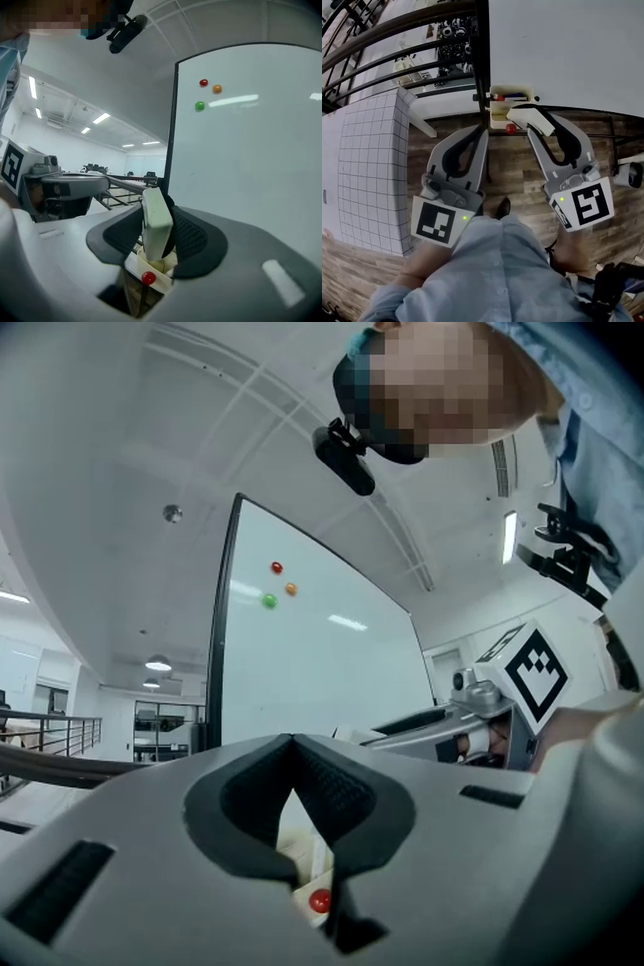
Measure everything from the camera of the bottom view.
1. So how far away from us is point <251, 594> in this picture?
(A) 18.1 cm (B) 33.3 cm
B
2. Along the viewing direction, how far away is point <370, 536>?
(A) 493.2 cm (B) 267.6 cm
B
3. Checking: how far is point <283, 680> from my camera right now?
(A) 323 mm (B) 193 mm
A
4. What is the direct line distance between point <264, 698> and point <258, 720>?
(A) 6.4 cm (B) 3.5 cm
B
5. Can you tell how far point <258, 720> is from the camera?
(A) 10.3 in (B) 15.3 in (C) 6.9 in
A
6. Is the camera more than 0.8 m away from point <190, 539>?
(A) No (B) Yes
B
